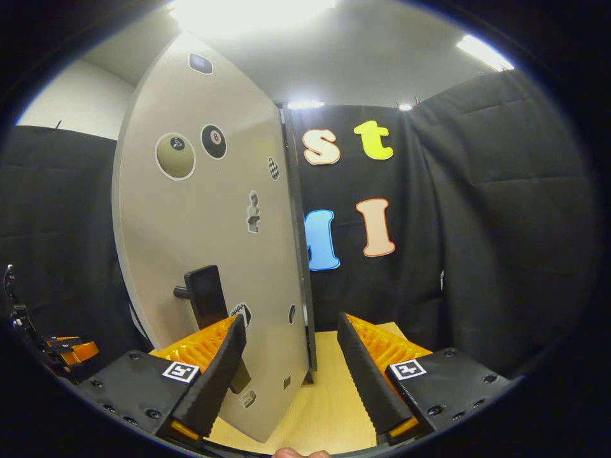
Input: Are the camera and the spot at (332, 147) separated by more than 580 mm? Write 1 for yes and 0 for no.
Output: 1
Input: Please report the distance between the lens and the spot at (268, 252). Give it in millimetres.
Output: 300
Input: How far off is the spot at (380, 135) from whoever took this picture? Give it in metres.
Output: 1.021
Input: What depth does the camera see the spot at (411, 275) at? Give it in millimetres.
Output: 910
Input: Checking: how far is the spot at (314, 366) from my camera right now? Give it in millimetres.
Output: 452
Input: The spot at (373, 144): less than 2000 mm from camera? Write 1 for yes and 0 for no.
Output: 1
